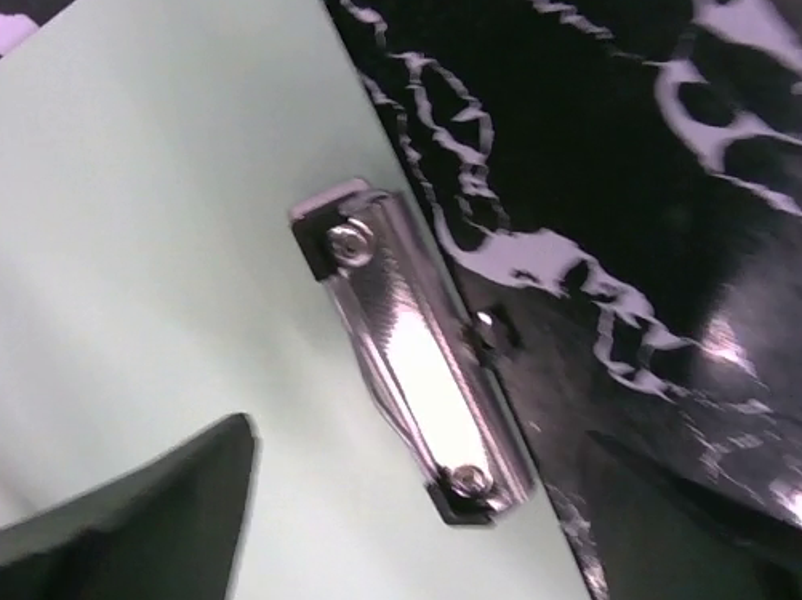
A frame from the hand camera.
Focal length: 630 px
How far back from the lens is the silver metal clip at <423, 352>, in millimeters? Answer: 161 mm
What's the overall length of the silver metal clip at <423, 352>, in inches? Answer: 3.9 in
